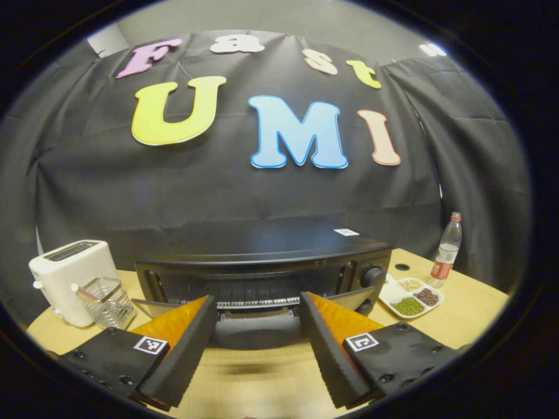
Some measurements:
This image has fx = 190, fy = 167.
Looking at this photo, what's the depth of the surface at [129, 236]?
Looks like 45.5 cm.
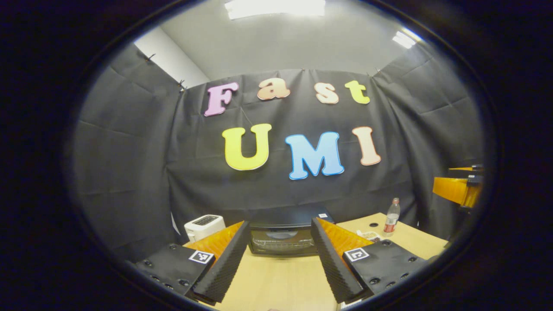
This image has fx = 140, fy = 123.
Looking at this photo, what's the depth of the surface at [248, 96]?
Looks like 103.3 cm.
